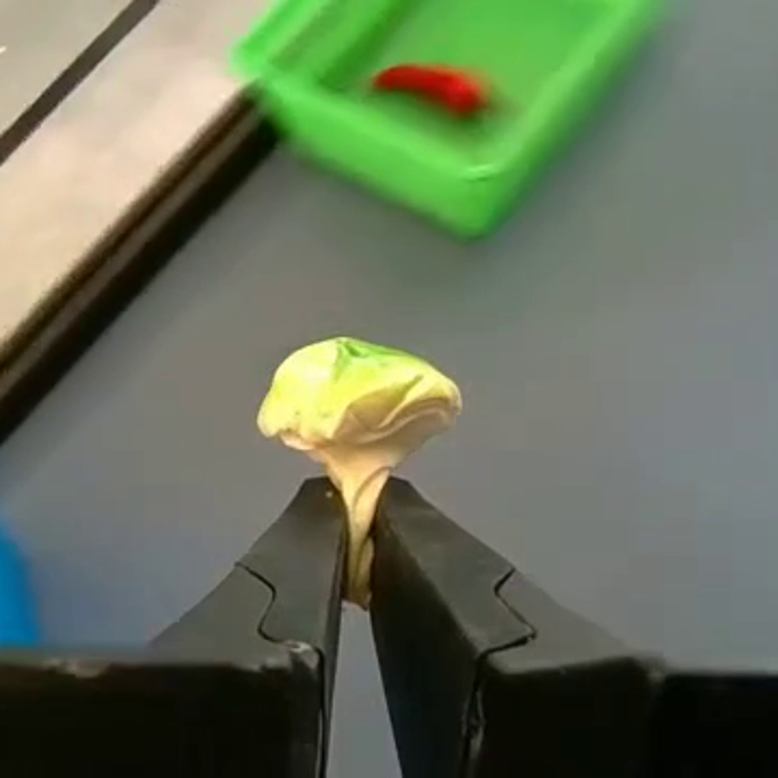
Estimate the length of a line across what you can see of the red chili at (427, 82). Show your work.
True size ≈ 4.6 cm
Opposite edges: (385, 69), (488, 103)
Apparent size = √((488 − 385)² + (103 − 69)²) = 108 px
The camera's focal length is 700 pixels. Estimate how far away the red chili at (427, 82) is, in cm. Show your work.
Depth = focal length × true size ÷ apparent size = 700 × 4.6 ÷ 108 = 29.8 cm
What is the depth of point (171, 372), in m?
0.275
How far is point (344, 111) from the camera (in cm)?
23.2
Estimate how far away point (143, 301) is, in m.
0.292
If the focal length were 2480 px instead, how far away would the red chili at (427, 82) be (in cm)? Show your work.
Depth = focal length × true size ÷ apparent size = 2480 × 4.6 ÷ 108 = 105.6 cm
